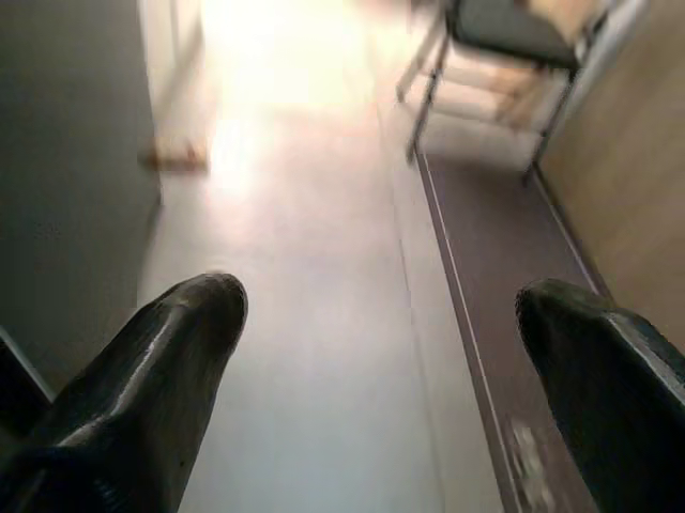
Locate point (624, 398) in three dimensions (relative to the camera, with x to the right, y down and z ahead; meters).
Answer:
(0.045, 0.023, 0.068)

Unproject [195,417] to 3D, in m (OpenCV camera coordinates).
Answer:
(-0.027, 0.030, 0.079)

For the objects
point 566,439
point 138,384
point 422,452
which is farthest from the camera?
point 422,452

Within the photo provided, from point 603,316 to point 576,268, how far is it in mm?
1263

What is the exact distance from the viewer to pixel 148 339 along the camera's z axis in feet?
0.22

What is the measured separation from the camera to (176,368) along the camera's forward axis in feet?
0.22

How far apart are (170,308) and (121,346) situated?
1.1 cm

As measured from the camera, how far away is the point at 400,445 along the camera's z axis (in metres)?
0.80

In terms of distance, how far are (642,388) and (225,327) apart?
76 mm

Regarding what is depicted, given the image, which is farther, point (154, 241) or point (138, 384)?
point (154, 241)

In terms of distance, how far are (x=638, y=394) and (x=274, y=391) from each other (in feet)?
2.60

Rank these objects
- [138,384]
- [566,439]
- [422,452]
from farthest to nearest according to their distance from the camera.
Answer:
[422,452], [566,439], [138,384]

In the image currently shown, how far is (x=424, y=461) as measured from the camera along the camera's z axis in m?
0.79

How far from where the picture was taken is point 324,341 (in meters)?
0.89

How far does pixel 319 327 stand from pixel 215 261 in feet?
0.90

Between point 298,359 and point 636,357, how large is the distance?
2.683 ft

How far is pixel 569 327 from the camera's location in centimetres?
8.1

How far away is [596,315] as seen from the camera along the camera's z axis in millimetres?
75

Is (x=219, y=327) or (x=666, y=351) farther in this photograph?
(x=219, y=327)

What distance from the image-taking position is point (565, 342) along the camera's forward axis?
83 mm

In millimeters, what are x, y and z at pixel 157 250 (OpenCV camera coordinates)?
(-393, -11, 932)

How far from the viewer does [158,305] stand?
80 mm

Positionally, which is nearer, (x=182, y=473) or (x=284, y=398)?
(x=182, y=473)
